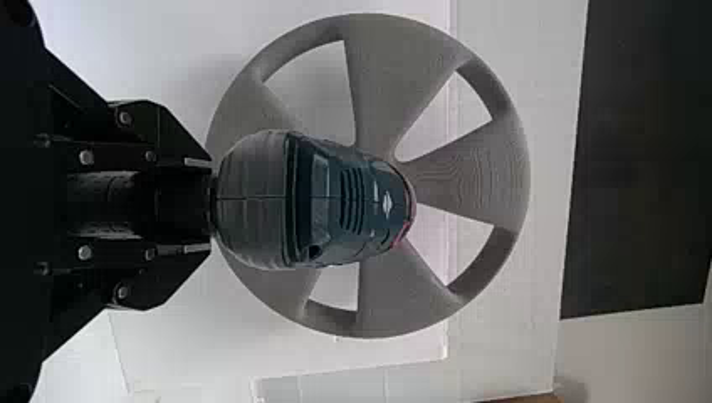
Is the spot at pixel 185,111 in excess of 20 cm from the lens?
yes
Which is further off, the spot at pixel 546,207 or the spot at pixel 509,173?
the spot at pixel 546,207
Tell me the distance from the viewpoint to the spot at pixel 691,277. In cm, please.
125.4 cm
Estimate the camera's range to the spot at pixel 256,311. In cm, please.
42.4 cm
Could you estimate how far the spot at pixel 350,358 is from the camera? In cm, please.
45.3 cm
